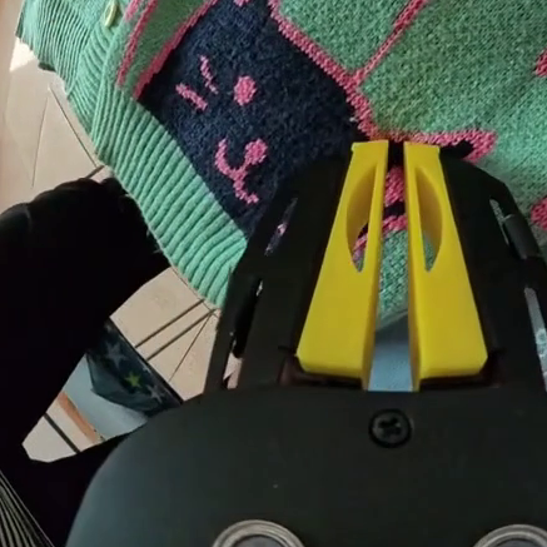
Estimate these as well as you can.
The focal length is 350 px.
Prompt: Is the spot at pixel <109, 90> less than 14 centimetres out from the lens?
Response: no

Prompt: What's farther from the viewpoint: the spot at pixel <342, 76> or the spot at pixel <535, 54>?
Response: spot at pixel <342, 76>

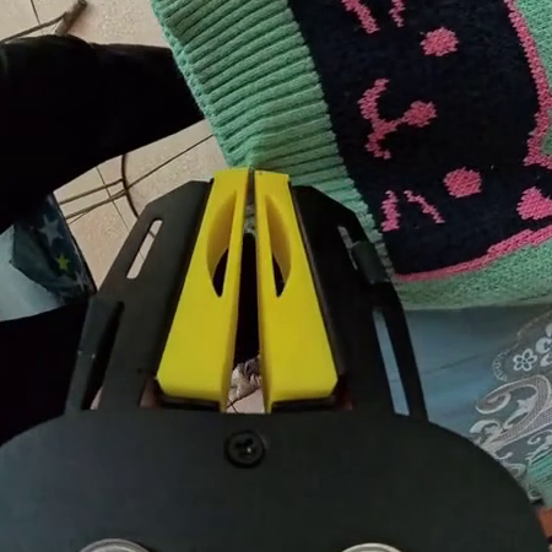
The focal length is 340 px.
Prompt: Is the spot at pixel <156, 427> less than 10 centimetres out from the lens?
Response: yes

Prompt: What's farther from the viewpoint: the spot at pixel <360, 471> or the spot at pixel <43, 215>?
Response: spot at pixel <43, 215>

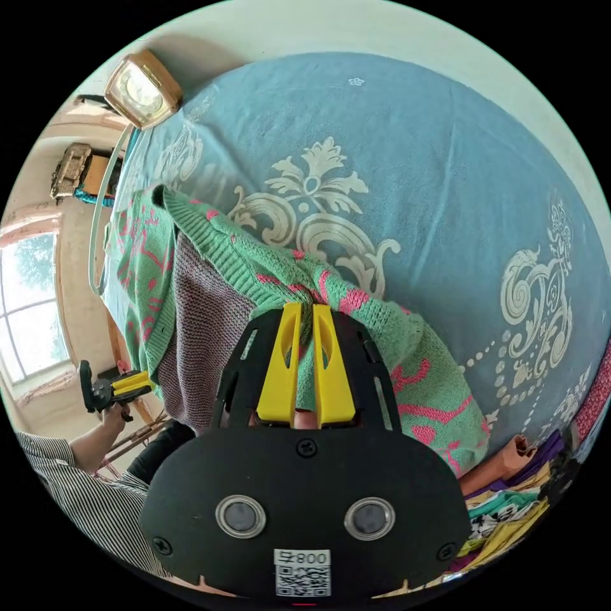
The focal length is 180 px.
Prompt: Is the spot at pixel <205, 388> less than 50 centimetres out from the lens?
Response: yes

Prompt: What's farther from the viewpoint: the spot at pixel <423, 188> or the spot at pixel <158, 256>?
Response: spot at pixel <158, 256>

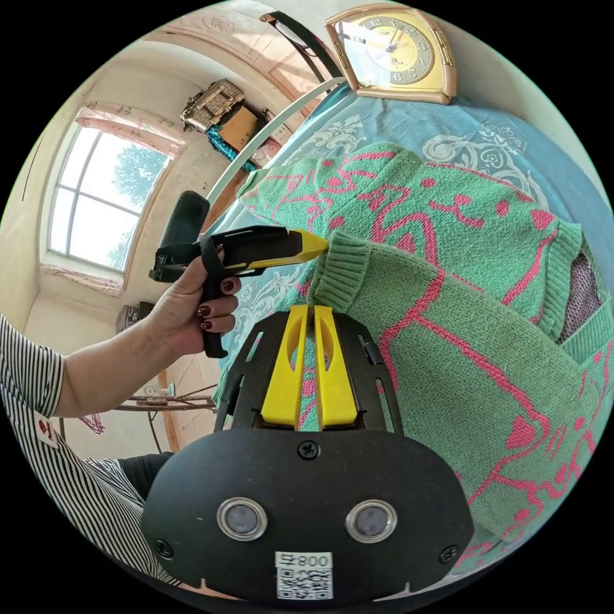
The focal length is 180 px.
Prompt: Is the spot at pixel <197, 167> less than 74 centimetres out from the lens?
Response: no

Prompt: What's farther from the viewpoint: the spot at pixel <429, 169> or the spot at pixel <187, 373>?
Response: spot at pixel <187, 373>

